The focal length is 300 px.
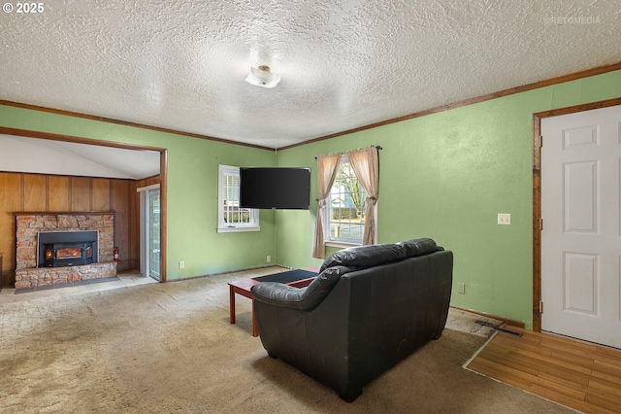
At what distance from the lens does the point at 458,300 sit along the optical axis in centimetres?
361

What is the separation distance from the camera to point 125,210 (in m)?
6.62

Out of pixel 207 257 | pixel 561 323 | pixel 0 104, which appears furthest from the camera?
pixel 207 257

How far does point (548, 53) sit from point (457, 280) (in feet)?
7.89

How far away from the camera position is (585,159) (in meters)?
2.76

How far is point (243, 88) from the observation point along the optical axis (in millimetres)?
3254

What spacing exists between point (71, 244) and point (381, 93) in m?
6.35

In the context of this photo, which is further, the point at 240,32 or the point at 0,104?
the point at 0,104

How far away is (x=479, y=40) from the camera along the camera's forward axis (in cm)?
229

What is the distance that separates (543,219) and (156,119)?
4845 millimetres

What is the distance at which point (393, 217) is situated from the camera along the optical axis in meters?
4.20

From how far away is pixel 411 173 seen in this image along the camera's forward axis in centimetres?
401

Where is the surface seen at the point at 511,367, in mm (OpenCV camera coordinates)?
(1522, 1214, 2297)

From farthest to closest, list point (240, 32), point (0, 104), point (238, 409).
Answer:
point (0, 104)
point (240, 32)
point (238, 409)

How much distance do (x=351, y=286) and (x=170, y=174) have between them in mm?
4094

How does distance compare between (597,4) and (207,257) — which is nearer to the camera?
(597,4)

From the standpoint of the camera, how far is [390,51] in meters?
2.46

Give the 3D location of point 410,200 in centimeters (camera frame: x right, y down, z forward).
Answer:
(133, -8, 402)

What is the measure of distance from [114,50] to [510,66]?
3366 mm

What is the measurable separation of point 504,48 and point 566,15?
43 centimetres

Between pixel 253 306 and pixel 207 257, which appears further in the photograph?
pixel 207 257

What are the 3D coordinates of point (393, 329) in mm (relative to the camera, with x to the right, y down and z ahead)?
(572, 846, 2094)

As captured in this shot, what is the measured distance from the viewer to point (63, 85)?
3.09 metres
